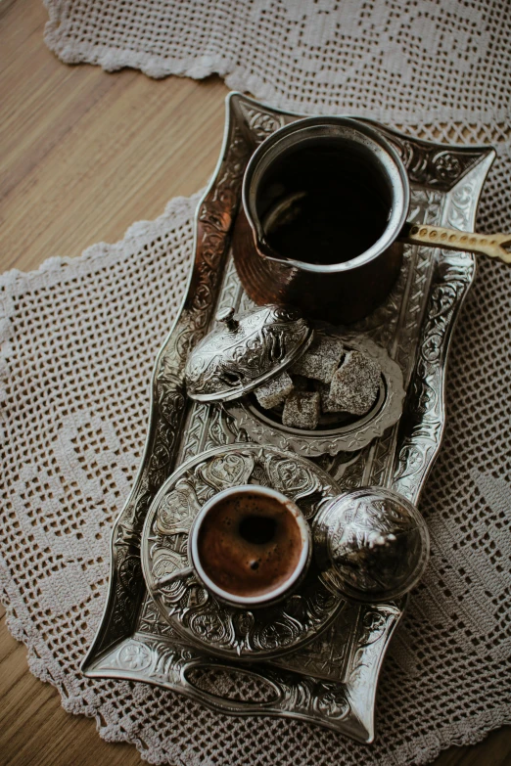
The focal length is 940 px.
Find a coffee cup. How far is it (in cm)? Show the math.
Location: (250, 546)
Edges: (201, 510), (300, 582)
Apparent size = sqrt((300 - 201)^2 + (582 - 510)^2) = 122 px
Physical size ≈ 5.8 cm
Depth = focal length * physical size / apparent size = 940 * 5.8 / 122 = 44.7 cm
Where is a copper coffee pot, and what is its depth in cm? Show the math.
Location: (333, 221)
Edges: (243, 203), (509, 252)
Apparent size = sqrt((509 - 243)^2 + (252 - 203)^2) = 270 px
Physical size ≈ 13.6 cm
Depth = focal length * physical size / apparent size = 940 * 13.6 / 270 = 47.3 cm
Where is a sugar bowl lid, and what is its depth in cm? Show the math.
Location: (246, 351)
Edges: (186, 385), (303, 318)
Apparent size = sqrt((303 - 186)^2 + (385 - 318)^2) = 135 px
Physical size ≈ 6.6 cm
Depth = focal length * physical size / apparent size = 940 * 6.6 / 135 = 46.0 cm
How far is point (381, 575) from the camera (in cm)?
43.1
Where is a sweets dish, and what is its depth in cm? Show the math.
Location: (317, 403)
Edges: (245, 428), (399, 368)
Apparent size = sqrt((399 - 245)^2 + (428 - 368)^2) = 165 px
Physical size ≈ 8.4 cm
Depth = focal length * physical size / apparent size = 940 * 8.4 / 165 = 47.9 cm
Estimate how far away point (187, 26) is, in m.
0.55
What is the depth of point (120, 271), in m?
0.54
